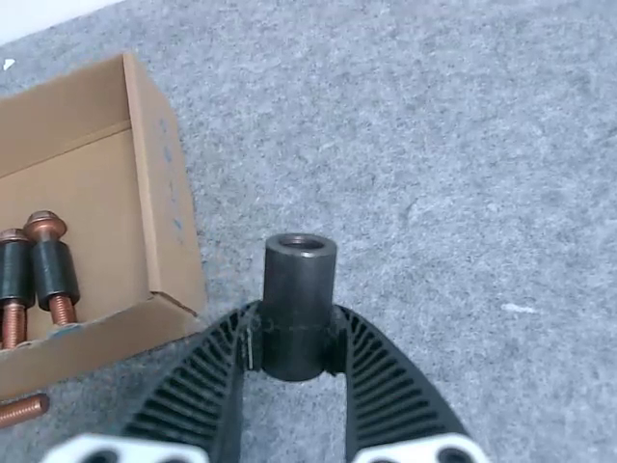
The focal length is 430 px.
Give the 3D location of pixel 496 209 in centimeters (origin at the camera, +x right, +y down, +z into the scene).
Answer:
(8.6, -1.1, 21.1)

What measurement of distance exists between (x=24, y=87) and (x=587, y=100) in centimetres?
38.5

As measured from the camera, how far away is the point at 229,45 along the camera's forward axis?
0.31m

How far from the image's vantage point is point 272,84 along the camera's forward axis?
0.921ft

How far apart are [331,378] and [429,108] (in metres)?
0.16

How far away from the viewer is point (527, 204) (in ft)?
0.69

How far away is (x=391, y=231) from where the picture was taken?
216 mm

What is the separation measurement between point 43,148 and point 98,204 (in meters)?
0.06

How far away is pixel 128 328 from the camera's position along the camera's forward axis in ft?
0.61

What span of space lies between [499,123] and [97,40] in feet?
1.00

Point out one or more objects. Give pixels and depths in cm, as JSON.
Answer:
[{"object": "upright black sleeve", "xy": [298, 281], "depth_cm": 11.3}]

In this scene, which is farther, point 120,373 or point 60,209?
point 60,209

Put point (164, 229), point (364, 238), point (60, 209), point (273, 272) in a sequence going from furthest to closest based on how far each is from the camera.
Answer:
1. point (60, 209)
2. point (364, 238)
3. point (164, 229)
4. point (273, 272)

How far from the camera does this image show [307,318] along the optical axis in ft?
0.38

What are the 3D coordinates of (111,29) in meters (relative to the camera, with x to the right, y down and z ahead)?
(-0.165, -0.160, 0.345)

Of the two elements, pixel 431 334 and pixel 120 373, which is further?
pixel 120 373

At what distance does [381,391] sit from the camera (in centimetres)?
9.1

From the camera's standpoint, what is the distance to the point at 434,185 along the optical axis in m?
0.22
